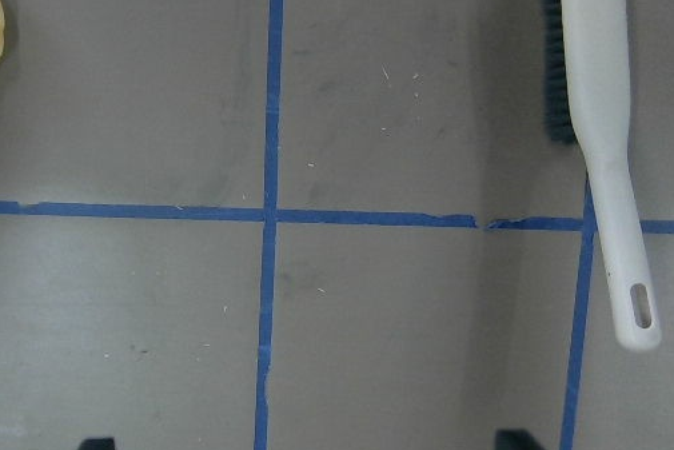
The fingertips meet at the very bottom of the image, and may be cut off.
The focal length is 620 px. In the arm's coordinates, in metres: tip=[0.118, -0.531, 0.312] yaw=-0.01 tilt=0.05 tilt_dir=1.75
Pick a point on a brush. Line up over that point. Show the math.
Brush: at (589, 88)
Where the gripper would land: (279, 280)
Gap right in the picture: about 0.201 m
Gap up in the picture: about 0.127 m
Picture right, in the arm's axes = (cos(yaw), sin(yaw)) = (cos(-0.01), sin(-0.01)) = (1.000, -0.010)
Picture up, in the arm's axes = (-sin(yaw), cos(yaw)) = (0.010, 1.000)
Move = gap right * picture right + gap up * picture up = 0.201 * (1.000, -0.010) + 0.127 * (0.010, 1.000) = (0.202, 0.125) m
New position = tip + move = (0.118, -0.531) + (0.202, 0.125) = (0.320, -0.406) m
Length of the move = sqrt(0.202^2 + 0.125^2) = 0.238 m
Lined up to begin with (within 0.02 m)? 0.238 >= 0.02, so no
